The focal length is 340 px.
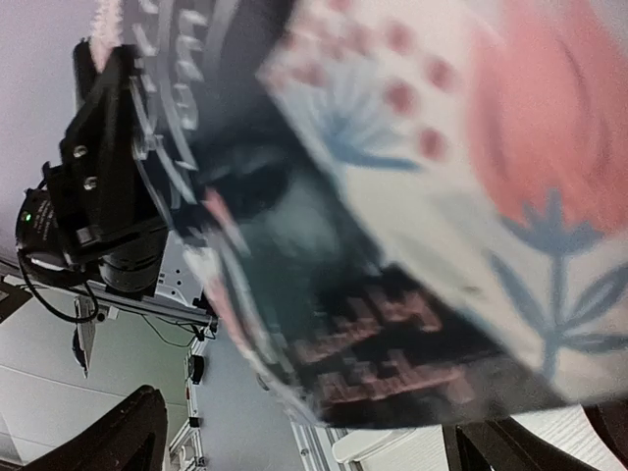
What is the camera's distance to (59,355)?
4.422 ft

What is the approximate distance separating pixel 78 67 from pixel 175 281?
407 mm

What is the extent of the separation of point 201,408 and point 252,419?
30.7cm

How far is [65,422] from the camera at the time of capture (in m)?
1.348

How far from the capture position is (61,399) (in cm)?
135.1

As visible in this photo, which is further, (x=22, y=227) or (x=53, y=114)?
(x=53, y=114)

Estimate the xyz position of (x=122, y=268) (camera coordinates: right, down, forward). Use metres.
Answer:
(-0.135, 0.023, 0.222)

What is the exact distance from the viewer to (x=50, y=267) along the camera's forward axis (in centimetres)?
21.9

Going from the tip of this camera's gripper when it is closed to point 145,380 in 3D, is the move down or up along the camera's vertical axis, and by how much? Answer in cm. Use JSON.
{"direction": "down", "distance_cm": 74.3}

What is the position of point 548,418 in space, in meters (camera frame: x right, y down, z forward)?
(0.202, 0.152, 0.204)

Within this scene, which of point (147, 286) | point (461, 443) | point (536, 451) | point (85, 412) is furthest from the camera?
point (85, 412)

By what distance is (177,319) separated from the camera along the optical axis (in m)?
0.797

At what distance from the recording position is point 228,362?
727 millimetres

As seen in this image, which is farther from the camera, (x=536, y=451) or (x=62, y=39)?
(x=62, y=39)

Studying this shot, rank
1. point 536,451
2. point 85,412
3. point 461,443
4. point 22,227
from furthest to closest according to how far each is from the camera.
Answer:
point 85,412 → point 22,227 → point 461,443 → point 536,451

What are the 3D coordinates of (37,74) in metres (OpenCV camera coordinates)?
(-0.463, -0.279, 0.406)

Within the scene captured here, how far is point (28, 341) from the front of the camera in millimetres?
1250

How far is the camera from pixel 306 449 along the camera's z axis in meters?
0.417

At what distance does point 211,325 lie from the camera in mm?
839

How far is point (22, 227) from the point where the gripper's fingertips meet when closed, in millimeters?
246

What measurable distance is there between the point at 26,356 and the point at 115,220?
6.013ft

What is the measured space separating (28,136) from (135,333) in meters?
1.383

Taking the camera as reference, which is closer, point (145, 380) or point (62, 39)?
point (62, 39)

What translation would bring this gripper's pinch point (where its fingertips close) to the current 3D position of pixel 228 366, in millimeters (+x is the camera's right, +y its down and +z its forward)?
(-182, 246, 627)

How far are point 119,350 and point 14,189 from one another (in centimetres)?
131.8

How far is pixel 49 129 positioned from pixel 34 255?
0.425 meters

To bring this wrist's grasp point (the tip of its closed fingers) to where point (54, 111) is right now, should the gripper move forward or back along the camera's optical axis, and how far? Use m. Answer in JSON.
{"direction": "forward", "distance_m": 0.362}
